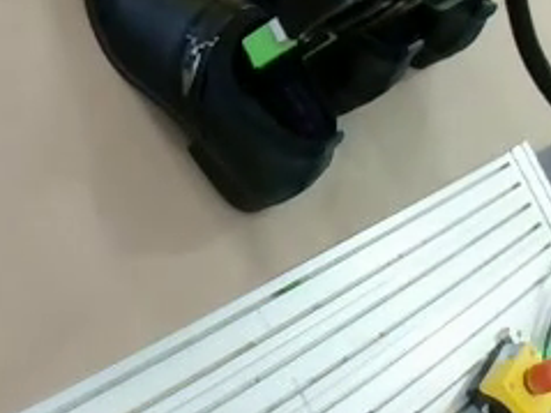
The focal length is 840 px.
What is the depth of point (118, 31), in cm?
60.6
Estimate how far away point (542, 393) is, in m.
0.830
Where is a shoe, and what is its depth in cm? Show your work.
Position in the image: (259, 130)
Edges: (146, 94), (248, 8)
Span in the image = √((248 − 146)² + (94 − 8)²) = 133 px
Real span ≈ 9.7 cm
Distance from the camera = focal length × real span ÷ span in the image = 840 × 9.7 ÷ 133 = 61.3 cm
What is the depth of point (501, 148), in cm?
83.2
